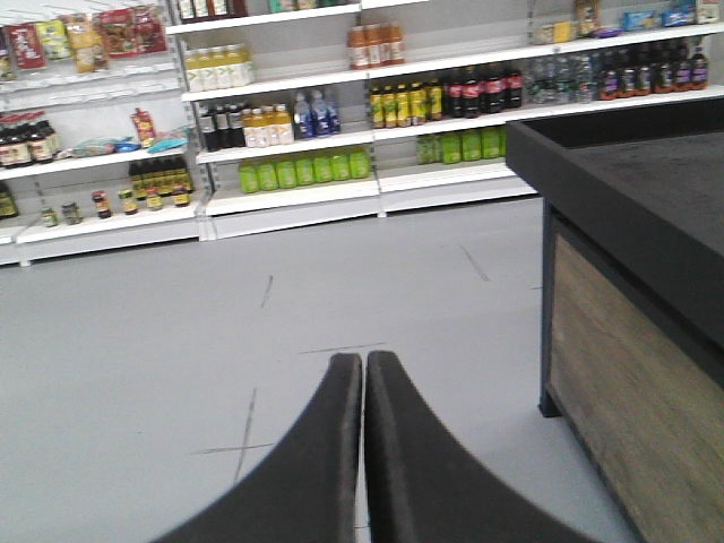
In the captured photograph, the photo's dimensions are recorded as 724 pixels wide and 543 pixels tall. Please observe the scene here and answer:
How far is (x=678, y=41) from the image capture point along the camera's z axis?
2.837 metres

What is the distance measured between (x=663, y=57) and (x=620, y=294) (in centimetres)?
237.4

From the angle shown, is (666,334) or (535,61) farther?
(535,61)

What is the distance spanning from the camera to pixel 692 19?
9.052 feet

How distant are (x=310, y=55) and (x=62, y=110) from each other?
4.332 feet

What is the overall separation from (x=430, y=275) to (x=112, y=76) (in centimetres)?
193.4

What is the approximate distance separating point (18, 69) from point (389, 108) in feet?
6.116

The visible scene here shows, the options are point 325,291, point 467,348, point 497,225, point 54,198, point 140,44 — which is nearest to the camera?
point 467,348

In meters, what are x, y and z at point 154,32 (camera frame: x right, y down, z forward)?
(-1.006, -1.099, 2.797)

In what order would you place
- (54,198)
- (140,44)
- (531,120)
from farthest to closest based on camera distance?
(54,198) > (140,44) > (531,120)

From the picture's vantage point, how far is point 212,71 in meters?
2.643

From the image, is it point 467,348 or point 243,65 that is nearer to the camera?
point 467,348

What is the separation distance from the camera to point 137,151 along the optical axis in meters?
2.749

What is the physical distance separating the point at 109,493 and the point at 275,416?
0.437 m

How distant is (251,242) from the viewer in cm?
276.1

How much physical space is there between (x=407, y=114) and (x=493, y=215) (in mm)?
663

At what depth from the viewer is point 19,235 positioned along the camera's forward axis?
111.40 inches

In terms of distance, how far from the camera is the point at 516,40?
2.962 metres

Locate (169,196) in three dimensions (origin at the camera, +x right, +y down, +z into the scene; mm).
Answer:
(-1002, -307, 2986)

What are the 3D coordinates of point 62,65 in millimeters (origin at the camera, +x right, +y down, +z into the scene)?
(-1481, -951, 2845)

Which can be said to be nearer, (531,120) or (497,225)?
(531,120)

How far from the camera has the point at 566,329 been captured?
1213 mm

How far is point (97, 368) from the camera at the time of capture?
6.204ft
